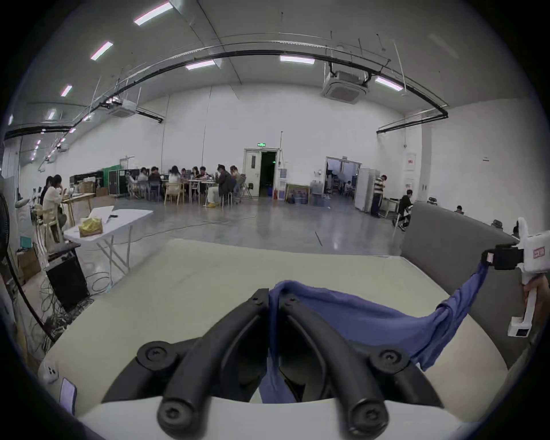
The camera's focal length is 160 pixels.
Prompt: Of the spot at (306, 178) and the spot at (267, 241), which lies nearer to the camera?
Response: The spot at (267, 241).

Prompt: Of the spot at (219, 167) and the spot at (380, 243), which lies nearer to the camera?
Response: The spot at (380, 243).

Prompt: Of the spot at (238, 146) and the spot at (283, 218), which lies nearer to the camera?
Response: The spot at (283, 218).

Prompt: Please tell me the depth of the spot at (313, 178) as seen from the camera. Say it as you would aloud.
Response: Six hundred eighty centimetres.

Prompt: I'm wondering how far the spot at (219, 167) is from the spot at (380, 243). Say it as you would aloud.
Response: Four hundred fifty-nine centimetres.

